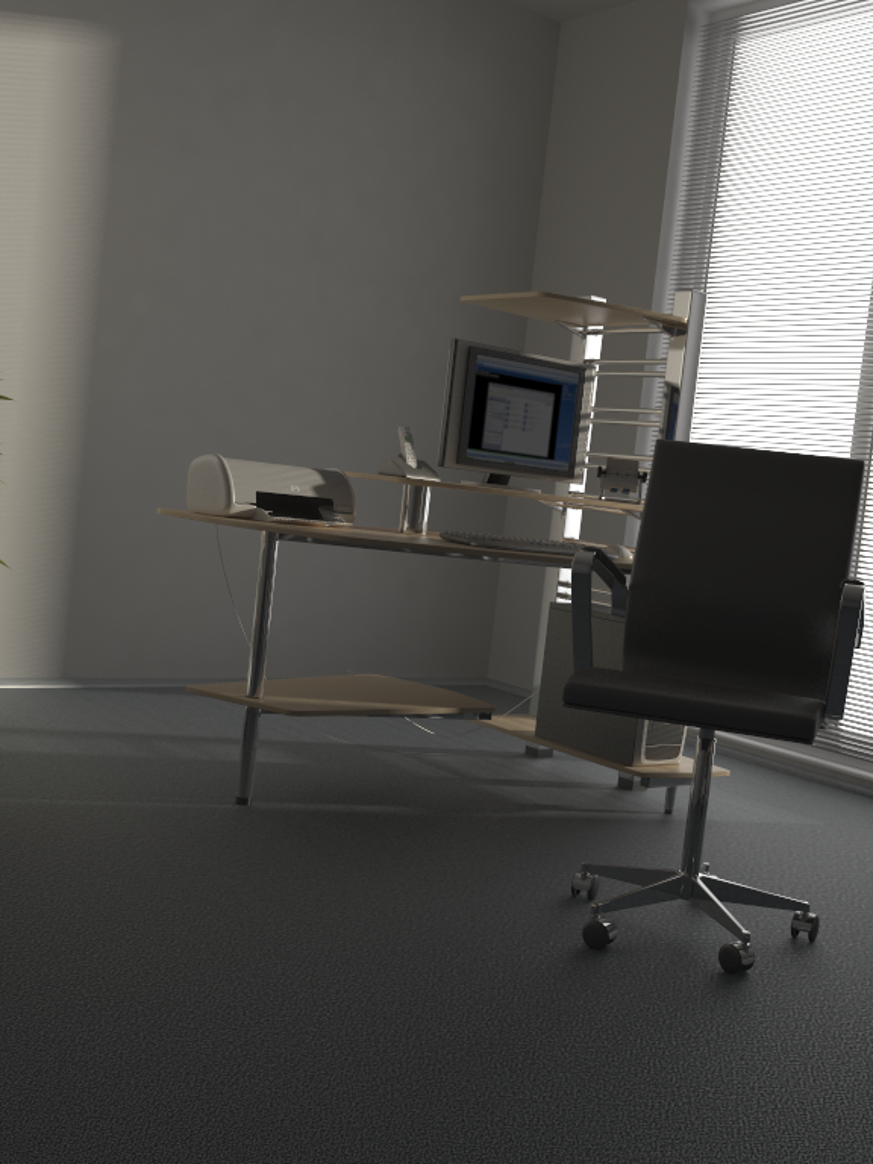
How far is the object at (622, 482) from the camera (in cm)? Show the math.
Endpoints: (597, 476), (647, 476)
True size ≈ 15.5 cm
Size in the image = 647 − 597 = 50 px
Focal length ≈ 1340 px
Distance = focal length × true size / size in the image = 1340 × 15.5 / 50 = 415.4 cm
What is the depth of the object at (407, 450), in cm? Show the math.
Endpoints: (378, 470), (437, 470)
True size ≈ 16.9 cm
Size in the image = 437 − 378 = 59 px
Distance = focal length × true size / size in the image = 1340 × 16.9 / 59 = 383.8 cm
